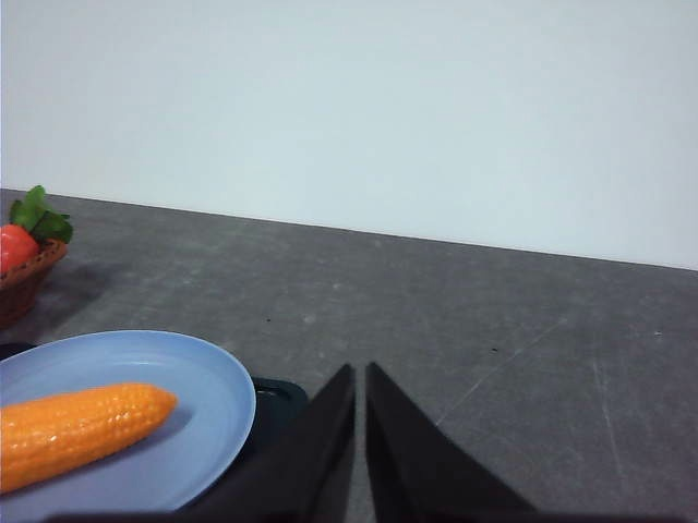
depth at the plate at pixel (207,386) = 37.6 centimeters
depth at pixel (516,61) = 63.9 centimeters
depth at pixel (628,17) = 60.4 centimeters
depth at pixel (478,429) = 37.9 centimeters
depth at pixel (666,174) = 67.0 centimeters
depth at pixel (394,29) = 64.2 centimeters
